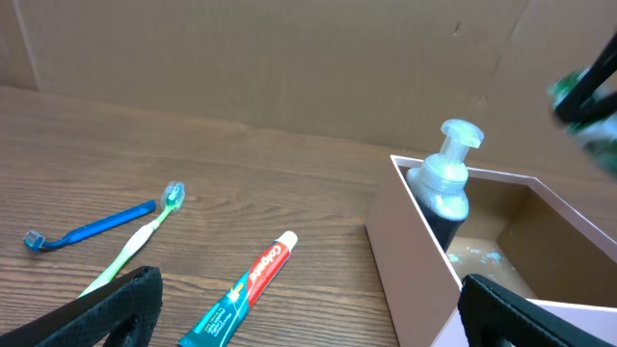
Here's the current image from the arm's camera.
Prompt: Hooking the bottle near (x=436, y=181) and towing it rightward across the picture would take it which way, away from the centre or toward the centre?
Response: Away from the centre.

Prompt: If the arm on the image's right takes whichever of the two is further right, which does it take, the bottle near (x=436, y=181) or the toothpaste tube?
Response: The bottle.

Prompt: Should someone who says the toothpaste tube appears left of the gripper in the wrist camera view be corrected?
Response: No.

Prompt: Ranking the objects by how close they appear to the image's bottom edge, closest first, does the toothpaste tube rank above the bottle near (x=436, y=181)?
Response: Yes.

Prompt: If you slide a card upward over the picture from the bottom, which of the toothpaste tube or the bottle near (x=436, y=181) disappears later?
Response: The bottle.

